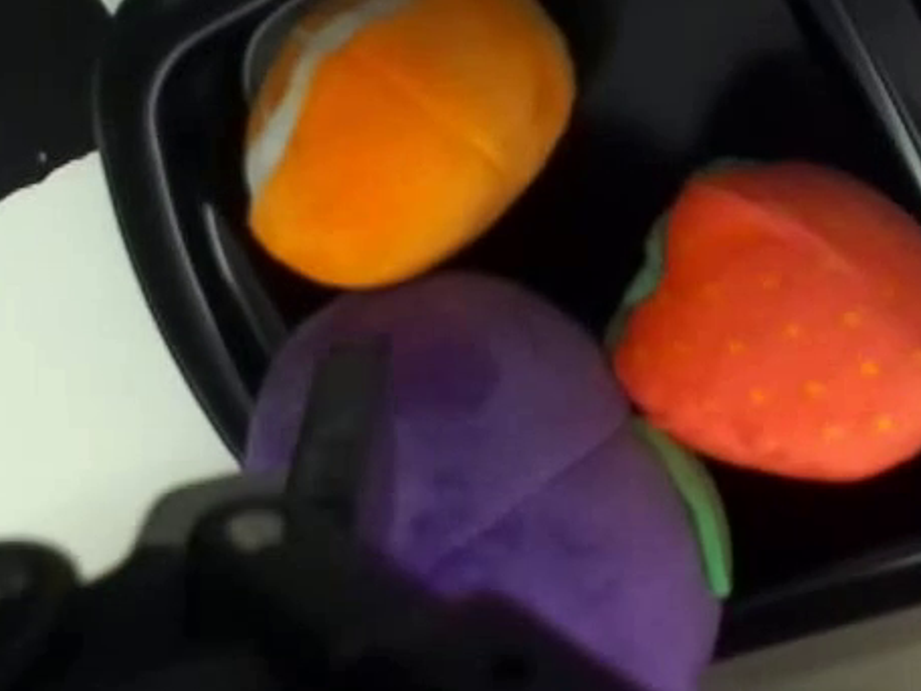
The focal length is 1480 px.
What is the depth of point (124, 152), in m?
0.253
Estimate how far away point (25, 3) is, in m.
0.284
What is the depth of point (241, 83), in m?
0.269
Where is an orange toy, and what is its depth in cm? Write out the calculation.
Location: (800, 340)
Opposite edges: (758, 469), (864, 187)
Size in the image = √((864 − 758)² + (469 − 187)²) = 301 px
Physical size ≈ 4.6 cm
Depth = focal length × physical size ÷ size in the image = 1480 × 4.6 ÷ 301 = 22.6 cm
